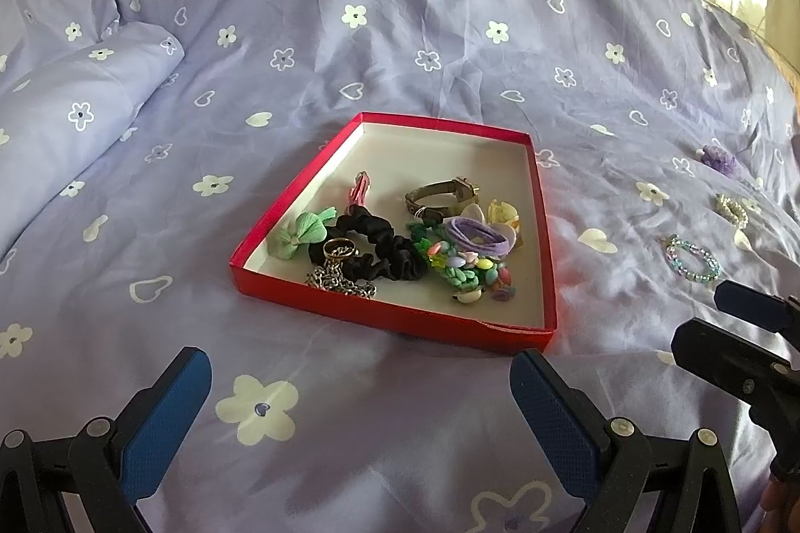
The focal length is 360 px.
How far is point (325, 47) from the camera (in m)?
0.506
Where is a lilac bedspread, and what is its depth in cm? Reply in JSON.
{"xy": [124, 84], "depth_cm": 43.6}
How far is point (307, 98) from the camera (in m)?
0.494
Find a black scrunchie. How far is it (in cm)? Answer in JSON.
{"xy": [398, 261], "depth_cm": 23.8}
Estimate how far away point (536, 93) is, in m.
0.472
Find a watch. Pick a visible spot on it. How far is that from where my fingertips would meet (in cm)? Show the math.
Where the fingertips would meet: pixel (360, 342), depth ≈ 13.1 cm
Watch: pixel (465, 193), depth ≈ 29.9 cm
Ahead = object depth - fingertip depth = 29.9 - 13.1 = 16.8 cm
Right of the fingertips ≈ 9.1 cm
Down from the fingertips ≈ -8.3 cm
Straight-line distance = √(ahead² + right² + down²) = √(16.8² + 9.1² + (-8.3)²) = 20.8 cm
